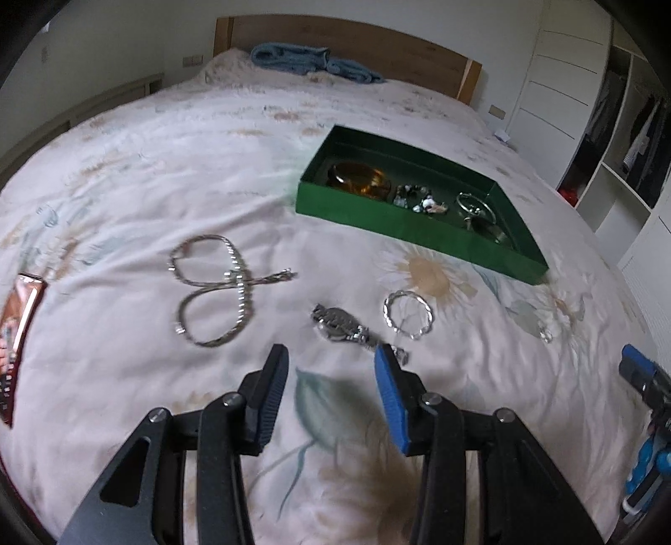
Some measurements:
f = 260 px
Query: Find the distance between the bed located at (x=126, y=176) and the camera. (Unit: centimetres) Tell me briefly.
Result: The camera is separated from the bed located at (x=126, y=176) by 24.5 cm.
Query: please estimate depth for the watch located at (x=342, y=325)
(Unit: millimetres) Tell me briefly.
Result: The distance between the lens and the watch located at (x=342, y=325) is 169 mm.
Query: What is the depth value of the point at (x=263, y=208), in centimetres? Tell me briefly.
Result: Measured from the camera, the point at (x=263, y=208) is 23.0 cm away.
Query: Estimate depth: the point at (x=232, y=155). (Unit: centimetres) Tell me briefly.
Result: The estimated depth of the point at (x=232, y=155) from the camera is 30.1 cm.
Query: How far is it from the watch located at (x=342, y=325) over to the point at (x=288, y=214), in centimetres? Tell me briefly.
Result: Straight-line distance, the watch located at (x=342, y=325) to the point at (x=288, y=214): 12.1 cm.
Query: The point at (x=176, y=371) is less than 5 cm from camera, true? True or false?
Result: false
